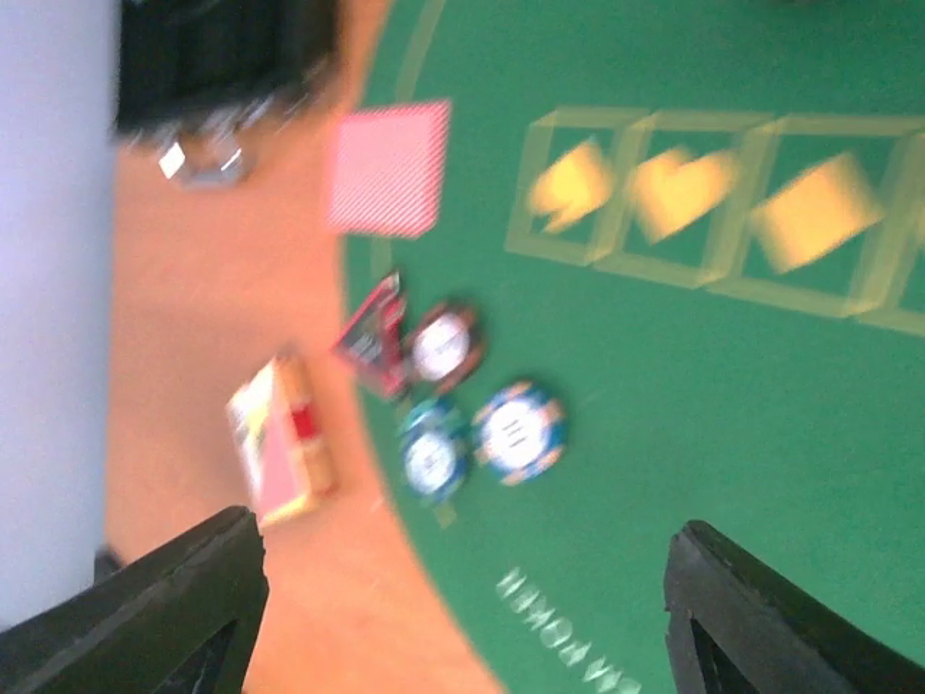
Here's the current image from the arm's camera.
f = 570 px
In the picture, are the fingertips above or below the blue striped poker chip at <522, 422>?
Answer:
below
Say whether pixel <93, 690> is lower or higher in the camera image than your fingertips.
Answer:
lower
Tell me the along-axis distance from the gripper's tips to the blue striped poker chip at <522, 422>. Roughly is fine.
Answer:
5 in
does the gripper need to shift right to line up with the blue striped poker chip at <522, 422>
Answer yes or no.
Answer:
yes
